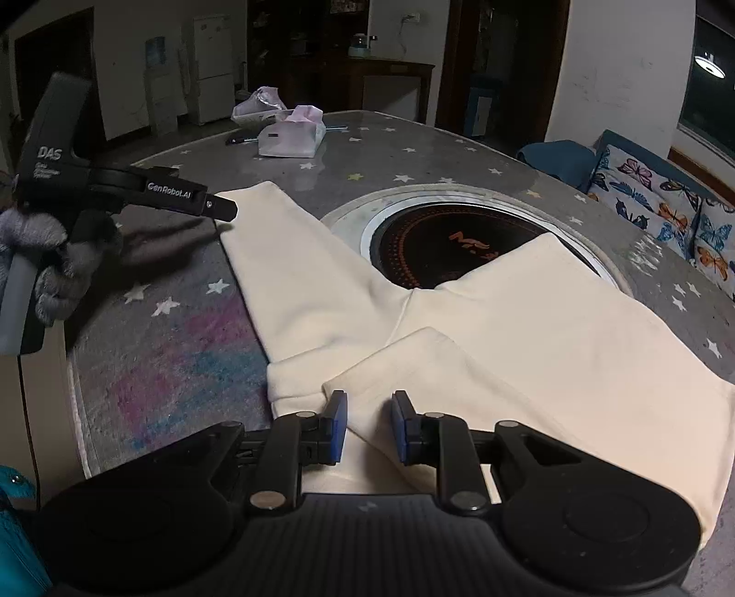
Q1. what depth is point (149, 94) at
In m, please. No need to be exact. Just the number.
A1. 2.8

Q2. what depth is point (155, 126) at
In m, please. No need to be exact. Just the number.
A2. 3.1

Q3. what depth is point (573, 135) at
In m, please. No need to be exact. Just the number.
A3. 1.6

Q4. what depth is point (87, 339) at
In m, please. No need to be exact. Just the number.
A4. 0.2

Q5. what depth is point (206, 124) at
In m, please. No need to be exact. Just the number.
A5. 3.4

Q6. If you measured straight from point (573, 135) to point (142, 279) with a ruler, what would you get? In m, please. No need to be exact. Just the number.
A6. 2.2

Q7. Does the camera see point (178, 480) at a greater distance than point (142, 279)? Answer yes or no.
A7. no

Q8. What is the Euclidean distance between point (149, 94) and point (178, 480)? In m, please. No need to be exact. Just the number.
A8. 4.7

